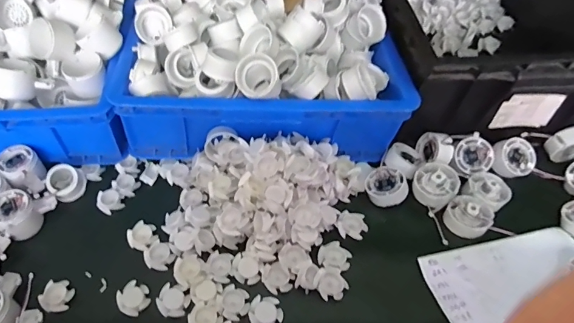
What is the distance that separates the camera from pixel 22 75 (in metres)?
0.49

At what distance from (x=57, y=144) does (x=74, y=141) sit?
0.085ft

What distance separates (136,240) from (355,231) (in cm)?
30.5

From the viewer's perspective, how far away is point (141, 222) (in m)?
0.50

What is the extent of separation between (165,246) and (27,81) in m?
0.31

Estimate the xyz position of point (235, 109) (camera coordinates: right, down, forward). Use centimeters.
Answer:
(-7.2, -6.9, 50.8)

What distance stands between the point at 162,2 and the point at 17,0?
0.800ft

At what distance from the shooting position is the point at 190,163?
1.837 feet

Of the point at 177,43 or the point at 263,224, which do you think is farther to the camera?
the point at 177,43

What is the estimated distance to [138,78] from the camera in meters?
0.50

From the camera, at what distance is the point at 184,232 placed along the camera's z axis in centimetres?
49.2

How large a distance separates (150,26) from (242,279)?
40.1 centimetres

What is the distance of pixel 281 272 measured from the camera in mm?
483

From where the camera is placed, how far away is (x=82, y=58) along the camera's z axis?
0.55 m

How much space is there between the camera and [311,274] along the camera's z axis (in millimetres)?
483

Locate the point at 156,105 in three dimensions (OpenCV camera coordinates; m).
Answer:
(-0.176, -0.075, 0.490)

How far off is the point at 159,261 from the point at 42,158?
0.26 meters

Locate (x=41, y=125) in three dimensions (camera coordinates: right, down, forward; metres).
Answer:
(-0.347, -0.051, 0.487)

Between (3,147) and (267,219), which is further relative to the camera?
(3,147)

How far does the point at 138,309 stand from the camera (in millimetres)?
431
